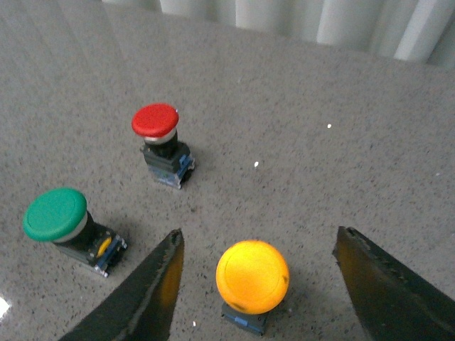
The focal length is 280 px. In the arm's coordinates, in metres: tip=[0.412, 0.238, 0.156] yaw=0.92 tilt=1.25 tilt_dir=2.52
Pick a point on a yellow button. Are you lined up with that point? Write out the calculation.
Yellow button: pixel (252, 277)
Where the gripper would land, going straight down: (251, 291)
Offset right in the picture: about 0.001 m
Offset up in the picture: about 0.007 m
Picture right, in the arm's axes = (cos(yaw), sin(yaw)) = (cos(0.92), sin(0.92)) = (0.606, 0.796)
Picture up, in the arm's axes = (-sin(yaw), cos(yaw)) = (-0.796, 0.606)
Move = offset right * picture right + offset up * picture up = 0.001 * (0.606, 0.796) + 0.007 * (-0.796, 0.606) = (-0.005, 0.005) m
Goal = tip + move = (0.412, 0.238) + (-0.005, 0.005) = (0.407, 0.243) m
Length of the move = sqrt((-0.005)^2 + 0.005^2) = 0.007 m
Lined up (within 0.02 m)? 0.007 < 0.02, so yes
